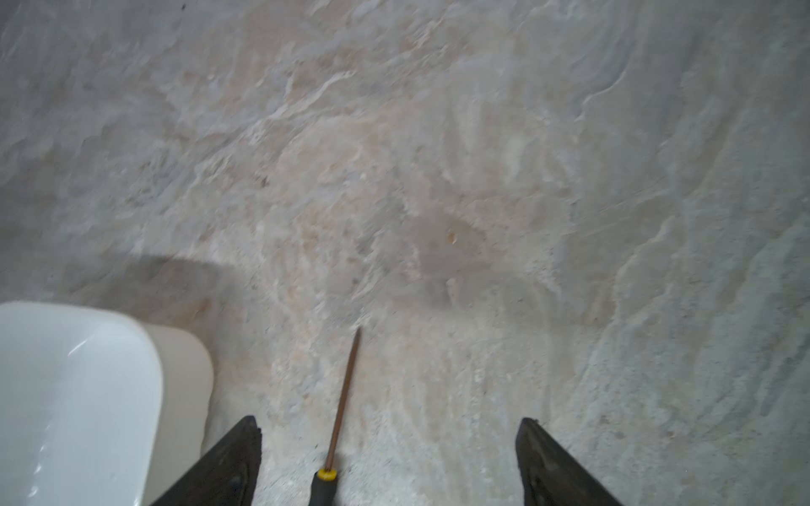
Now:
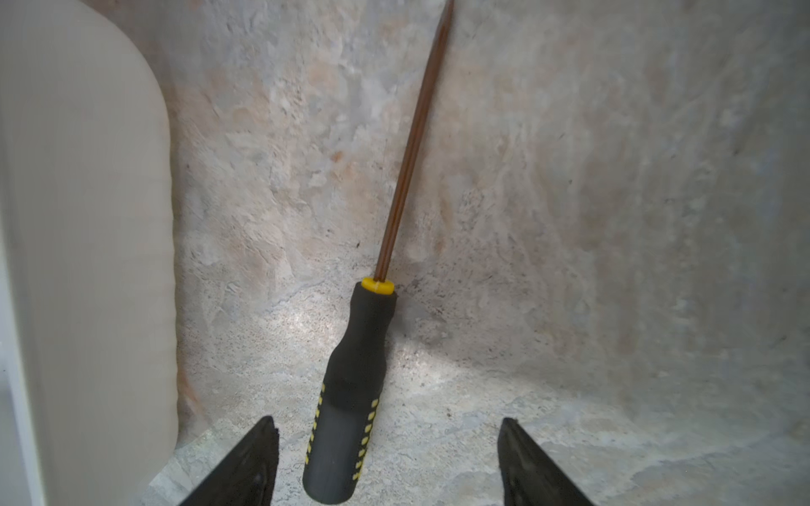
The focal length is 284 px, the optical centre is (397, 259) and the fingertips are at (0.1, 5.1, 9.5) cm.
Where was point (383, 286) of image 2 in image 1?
[329, 475]
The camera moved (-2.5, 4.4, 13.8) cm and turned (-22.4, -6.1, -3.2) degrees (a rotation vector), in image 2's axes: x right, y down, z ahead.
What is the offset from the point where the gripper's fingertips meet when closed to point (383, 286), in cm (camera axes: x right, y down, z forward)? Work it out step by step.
Same point in image 1: (329, 475)
Lens distortion: small, but non-square pixels can throw off triangulation
Depth by eye ≈ 11.3 cm
Right of the camera = (x − centre x) × depth / focal length = (383 − 397) × 11.3 / 284 = -0.6 cm
Down from the camera = (y − centre y) × depth / focal length = (286 − 259) × 11.3 / 284 = 1.1 cm
Offset = (right, down, depth) − fingertips = (-0.6, 1.1, 11.3) − (0.1, 5.1, 9.5) = (-0.7, -4.0, 1.8) cm
Would the fingertips close on that exact spot? no
